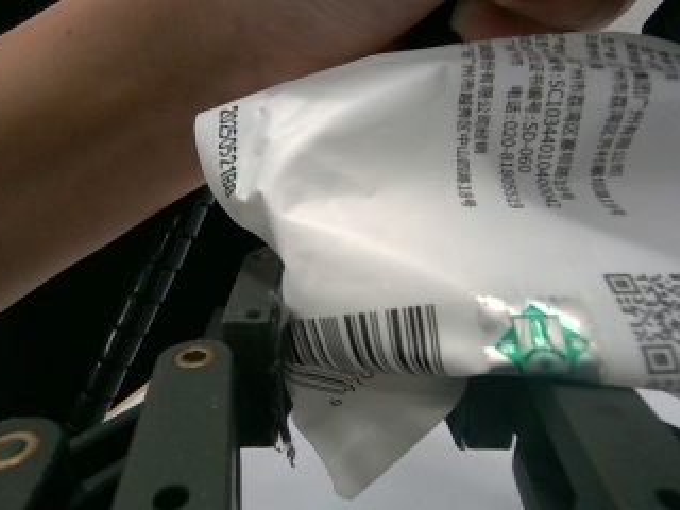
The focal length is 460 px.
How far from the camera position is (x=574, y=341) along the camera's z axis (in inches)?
2.51

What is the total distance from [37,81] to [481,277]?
0.116 meters

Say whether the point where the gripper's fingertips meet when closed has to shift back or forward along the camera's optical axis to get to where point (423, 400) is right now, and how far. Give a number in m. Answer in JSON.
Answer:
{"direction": "back", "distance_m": 0.034}

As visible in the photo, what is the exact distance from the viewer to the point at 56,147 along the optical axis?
11.9cm

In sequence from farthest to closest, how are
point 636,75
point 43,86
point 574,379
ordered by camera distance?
point 43,86
point 636,75
point 574,379

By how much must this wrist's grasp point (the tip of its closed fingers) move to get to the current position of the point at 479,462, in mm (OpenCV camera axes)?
(61, 89, 103)

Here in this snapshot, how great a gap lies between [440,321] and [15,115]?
0.117 meters

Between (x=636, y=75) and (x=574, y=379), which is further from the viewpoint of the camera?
(x=636, y=75)

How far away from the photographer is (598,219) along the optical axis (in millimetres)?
74

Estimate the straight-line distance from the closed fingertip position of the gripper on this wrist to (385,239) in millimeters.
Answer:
41

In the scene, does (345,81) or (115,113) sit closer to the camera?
(345,81)

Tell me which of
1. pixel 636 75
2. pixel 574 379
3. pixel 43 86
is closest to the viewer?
pixel 574 379

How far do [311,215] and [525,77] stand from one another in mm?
50

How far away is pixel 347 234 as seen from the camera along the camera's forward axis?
0.073m

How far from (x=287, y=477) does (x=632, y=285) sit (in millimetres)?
226

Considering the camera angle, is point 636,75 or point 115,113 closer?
point 636,75

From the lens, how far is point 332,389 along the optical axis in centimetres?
8.1

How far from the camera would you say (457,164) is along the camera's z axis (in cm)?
7.8

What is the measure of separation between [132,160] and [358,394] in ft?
0.302

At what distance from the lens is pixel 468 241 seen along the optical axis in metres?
0.072

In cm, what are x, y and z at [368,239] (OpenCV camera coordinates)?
(0.4, -0.2, 7.3)

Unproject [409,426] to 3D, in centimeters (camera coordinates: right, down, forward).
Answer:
(1.2, 3.0, 8.1)

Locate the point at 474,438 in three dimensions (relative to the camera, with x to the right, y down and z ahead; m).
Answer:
(0.023, 0.031, 0.079)

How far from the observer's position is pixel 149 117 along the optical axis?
0.396 feet

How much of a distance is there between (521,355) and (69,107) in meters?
0.119

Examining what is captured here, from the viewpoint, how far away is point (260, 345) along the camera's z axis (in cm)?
7.3

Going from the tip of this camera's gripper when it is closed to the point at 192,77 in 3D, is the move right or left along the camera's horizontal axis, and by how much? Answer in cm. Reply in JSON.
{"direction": "left", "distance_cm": 4.1}
